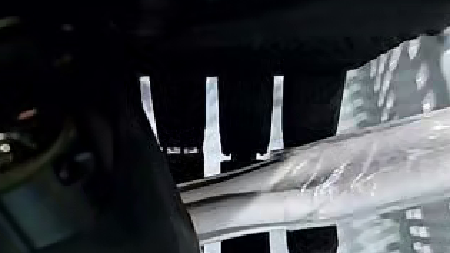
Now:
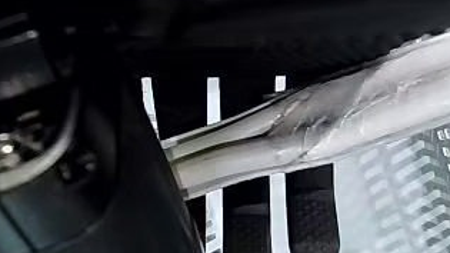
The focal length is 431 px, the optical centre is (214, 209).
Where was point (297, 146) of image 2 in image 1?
moved
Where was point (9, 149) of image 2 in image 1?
moved
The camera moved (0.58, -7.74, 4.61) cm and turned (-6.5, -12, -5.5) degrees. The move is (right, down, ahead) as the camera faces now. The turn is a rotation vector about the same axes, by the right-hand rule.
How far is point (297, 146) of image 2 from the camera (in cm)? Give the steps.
Match in image 1: it moved, so can't triangulate
Depth by eye ≈ 7.9 cm
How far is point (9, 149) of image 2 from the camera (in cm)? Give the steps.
Match in image 1: it moved, so can't triangulate
Depth by eye ≈ 5.2 cm
